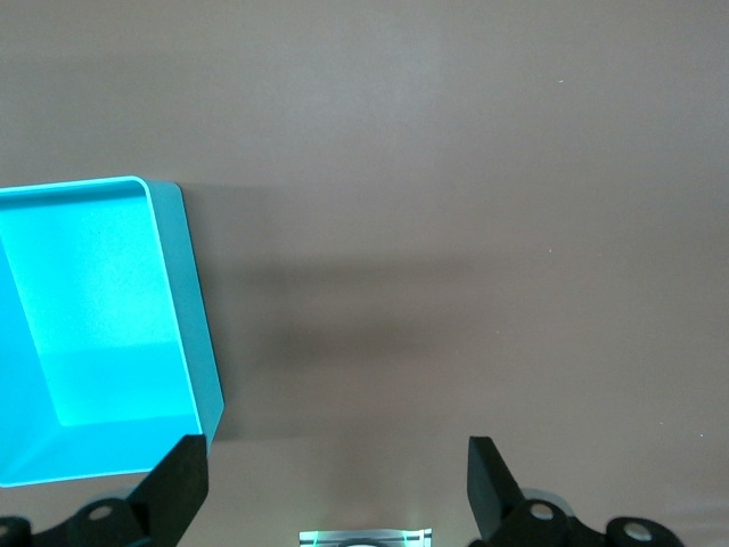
Input: How much extra distance from the camera does the spot at (684, 300) have compared with the spot at (640, 58)?
Output: about 7.6 centimeters
Input: The spot at (161, 54) from the bin at (103, 331), distance?
Output: about 33.8 centimeters
Input: Find the distance between the spot at (684, 300) and the spot at (269, 185).
Output: about 54.5 centimeters
Input: Taking 20 centimeters as the threshold, is the spot at (161, 54) beyond it from the camera? Yes or no?
Output: yes
Input: Estimate the distance from the camera to the bin at (103, 331).
Output: about 55.2 centimeters
